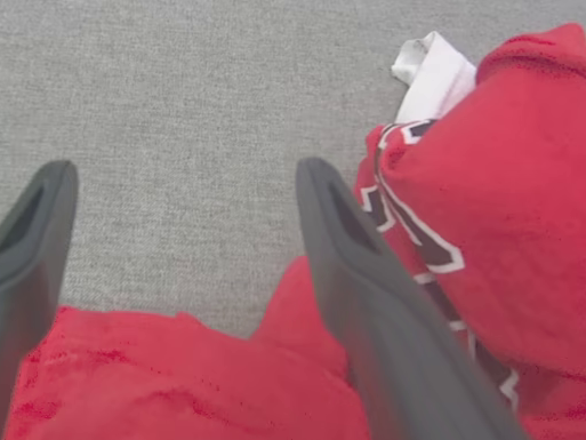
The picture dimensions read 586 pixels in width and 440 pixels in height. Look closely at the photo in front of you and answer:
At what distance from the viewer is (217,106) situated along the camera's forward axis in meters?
0.237

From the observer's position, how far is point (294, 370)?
0.166 meters

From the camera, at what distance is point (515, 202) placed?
154 mm

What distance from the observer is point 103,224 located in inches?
7.84

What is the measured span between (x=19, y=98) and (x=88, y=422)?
0.136 meters

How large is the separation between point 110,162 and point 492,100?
13.7 cm

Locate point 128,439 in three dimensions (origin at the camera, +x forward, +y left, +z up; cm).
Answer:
(15.2, 4.4, -5.8)

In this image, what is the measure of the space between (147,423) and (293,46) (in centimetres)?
18.4

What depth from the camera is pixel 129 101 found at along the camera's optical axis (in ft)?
0.752

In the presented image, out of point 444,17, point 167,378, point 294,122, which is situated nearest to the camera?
point 167,378

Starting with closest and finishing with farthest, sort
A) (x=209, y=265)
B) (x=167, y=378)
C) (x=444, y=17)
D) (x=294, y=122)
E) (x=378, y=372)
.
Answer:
(x=378, y=372), (x=167, y=378), (x=209, y=265), (x=294, y=122), (x=444, y=17)

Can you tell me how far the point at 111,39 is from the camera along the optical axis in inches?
9.72

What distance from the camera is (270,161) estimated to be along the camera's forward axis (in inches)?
8.97

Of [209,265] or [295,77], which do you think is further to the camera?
[295,77]

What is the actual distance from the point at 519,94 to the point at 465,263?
0.162ft

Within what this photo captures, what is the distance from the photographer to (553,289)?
156 millimetres

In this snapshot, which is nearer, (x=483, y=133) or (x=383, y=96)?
(x=483, y=133)

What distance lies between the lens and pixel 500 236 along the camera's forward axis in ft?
0.515

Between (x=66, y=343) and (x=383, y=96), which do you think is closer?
(x=66, y=343)

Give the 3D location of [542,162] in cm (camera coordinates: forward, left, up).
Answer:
(15.6, -6.4, 1.5)

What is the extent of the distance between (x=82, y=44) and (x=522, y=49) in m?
0.183

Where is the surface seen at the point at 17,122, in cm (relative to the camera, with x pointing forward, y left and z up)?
(21.2, 11.3, 3.9)

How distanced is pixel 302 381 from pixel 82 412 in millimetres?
63
